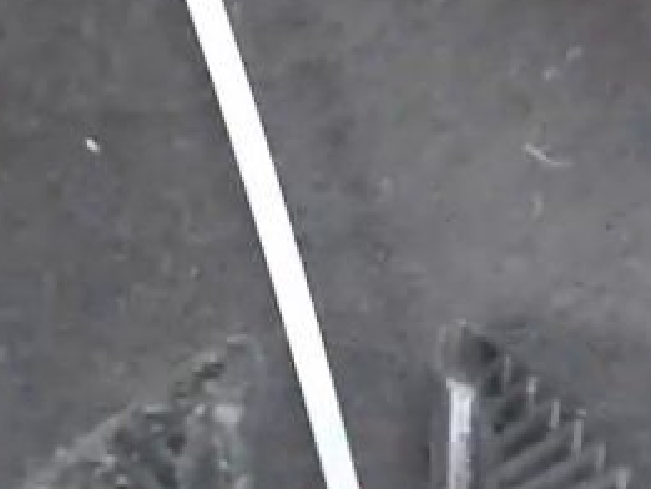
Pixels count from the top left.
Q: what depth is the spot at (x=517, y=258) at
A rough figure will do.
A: ~5 inches
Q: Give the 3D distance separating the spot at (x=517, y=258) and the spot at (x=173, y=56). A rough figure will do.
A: ~2 inches
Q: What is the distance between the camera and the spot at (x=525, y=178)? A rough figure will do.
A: ~5 inches
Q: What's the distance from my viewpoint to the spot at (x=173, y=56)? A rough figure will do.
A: ~5 inches
